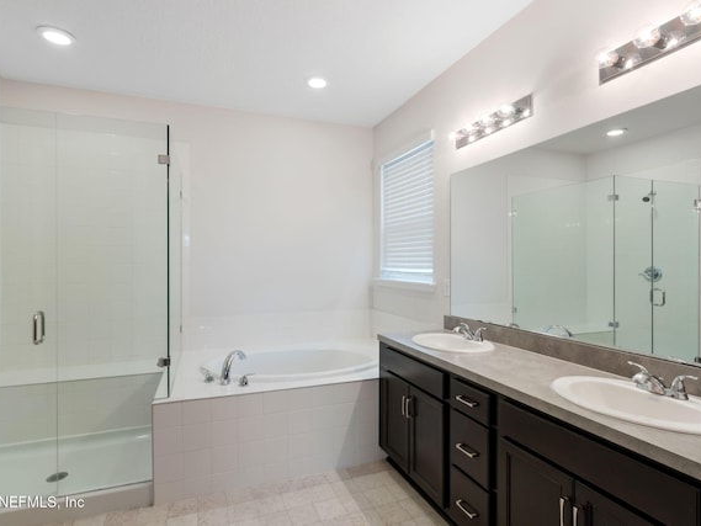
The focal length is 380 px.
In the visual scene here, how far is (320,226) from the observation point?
3518mm

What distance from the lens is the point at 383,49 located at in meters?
2.31

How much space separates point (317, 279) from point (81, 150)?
6.60 feet

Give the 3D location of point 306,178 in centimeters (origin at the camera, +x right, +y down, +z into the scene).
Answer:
(-41, -77, 346)

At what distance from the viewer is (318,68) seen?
253 cm

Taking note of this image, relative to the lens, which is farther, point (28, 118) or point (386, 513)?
point (28, 118)

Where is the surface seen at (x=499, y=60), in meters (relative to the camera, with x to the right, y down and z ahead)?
(0.84, -1.14, 2.17)

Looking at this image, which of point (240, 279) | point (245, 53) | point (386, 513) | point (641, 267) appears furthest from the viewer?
point (240, 279)

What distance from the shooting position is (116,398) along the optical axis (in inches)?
102

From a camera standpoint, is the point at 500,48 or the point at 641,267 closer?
the point at 641,267

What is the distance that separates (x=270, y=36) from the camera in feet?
7.09

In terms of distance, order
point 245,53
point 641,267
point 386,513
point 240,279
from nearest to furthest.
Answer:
1. point 641,267
2. point 386,513
3. point 245,53
4. point 240,279

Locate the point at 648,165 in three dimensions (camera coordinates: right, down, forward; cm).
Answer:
(115, -38, 151)

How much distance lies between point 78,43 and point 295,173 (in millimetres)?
1712

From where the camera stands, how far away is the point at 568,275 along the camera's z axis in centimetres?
189

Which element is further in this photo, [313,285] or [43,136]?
[313,285]

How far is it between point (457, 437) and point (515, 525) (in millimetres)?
379

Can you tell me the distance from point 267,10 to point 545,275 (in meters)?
1.98

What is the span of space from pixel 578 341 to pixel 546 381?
38cm

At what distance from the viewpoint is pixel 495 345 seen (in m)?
2.16

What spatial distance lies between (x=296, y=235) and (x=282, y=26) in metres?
1.72

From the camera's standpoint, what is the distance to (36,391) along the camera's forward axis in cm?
238

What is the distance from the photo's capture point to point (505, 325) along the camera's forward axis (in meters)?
2.18
